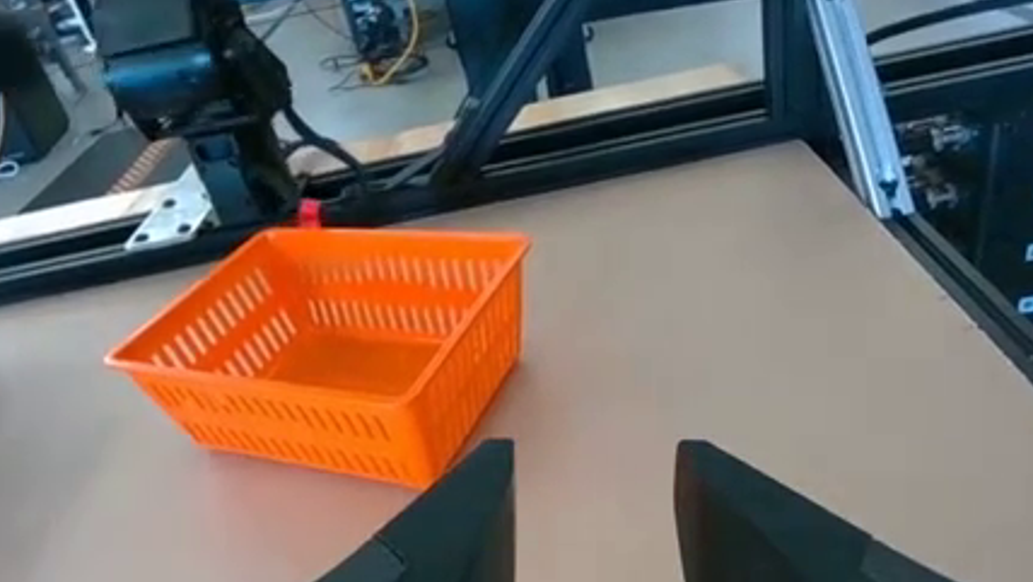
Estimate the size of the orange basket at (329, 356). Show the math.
True size ≈ 16.3 cm
Opposite edges: (122, 347), (513, 362)
Size in pixels = √((513 − 122)² + (362 − 347)²) = 391 px
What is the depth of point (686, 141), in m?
0.48
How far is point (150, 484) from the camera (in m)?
0.34
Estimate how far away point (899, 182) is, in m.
0.39
